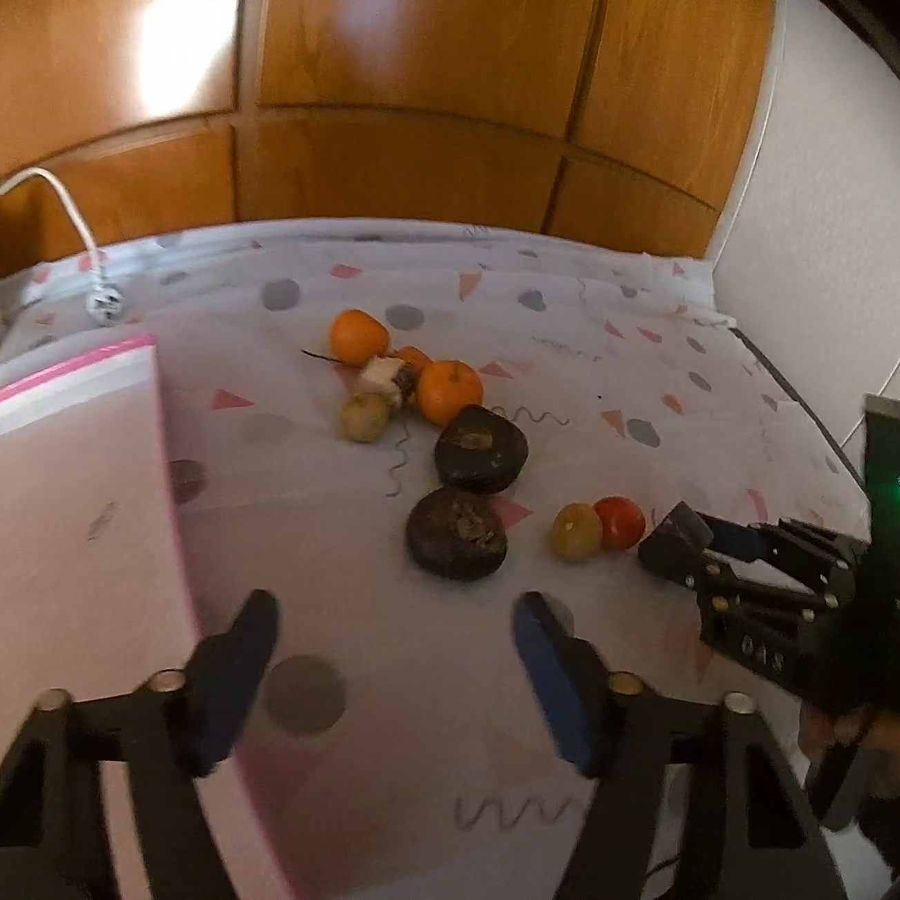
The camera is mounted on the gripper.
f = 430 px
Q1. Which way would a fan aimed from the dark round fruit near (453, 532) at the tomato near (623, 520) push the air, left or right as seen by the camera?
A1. Right.

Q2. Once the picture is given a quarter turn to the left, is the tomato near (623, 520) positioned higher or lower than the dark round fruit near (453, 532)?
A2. Higher.

